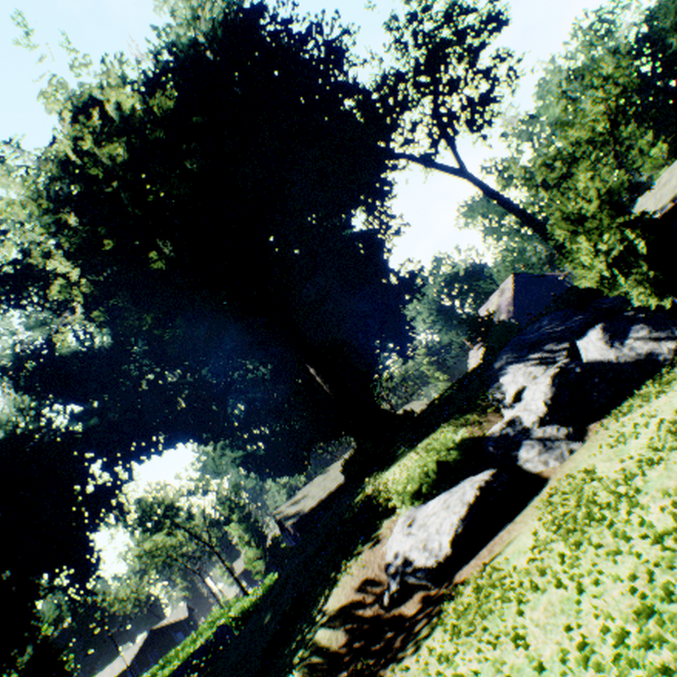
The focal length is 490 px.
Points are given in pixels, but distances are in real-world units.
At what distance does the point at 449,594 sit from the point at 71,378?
26273mm

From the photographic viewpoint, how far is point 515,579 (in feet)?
28.0

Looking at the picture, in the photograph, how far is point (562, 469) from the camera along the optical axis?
1248 cm

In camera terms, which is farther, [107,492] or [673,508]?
[107,492]

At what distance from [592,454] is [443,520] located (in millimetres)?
3697

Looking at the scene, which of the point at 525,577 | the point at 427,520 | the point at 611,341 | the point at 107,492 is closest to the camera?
the point at 525,577

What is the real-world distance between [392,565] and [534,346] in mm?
8557

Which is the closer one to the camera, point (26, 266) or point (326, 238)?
point (26, 266)

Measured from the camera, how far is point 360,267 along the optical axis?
42.0 m

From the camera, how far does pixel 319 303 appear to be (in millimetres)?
34419

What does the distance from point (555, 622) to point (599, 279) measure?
8197 millimetres

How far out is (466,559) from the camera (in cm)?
1160

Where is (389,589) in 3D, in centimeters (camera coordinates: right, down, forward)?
(113, 592, 1185)

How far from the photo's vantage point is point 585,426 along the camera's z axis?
1399 centimetres

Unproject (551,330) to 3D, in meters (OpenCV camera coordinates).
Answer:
(6.90, -0.27, 17.04)

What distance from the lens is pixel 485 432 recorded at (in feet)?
48.6

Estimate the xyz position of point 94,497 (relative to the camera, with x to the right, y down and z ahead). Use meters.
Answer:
(-16.32, 10.55, 31.46)

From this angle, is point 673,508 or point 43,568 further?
point 43,568

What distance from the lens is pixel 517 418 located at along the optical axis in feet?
49.0

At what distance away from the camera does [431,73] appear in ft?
90.5

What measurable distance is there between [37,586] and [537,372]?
39014 mm

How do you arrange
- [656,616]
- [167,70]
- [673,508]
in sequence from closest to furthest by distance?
[656,616] < [673,508] < [167,70]

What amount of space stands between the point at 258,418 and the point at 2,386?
68.8 ft
